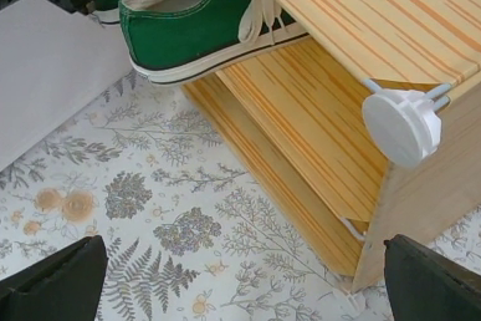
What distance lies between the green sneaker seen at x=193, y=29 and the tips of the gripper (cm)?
Distance is 30 centimetres.
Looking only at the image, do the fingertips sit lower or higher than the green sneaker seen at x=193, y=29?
The fingertips are lower in the image.
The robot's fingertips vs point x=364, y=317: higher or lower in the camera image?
The robot's fingertips are higher in the camera image.
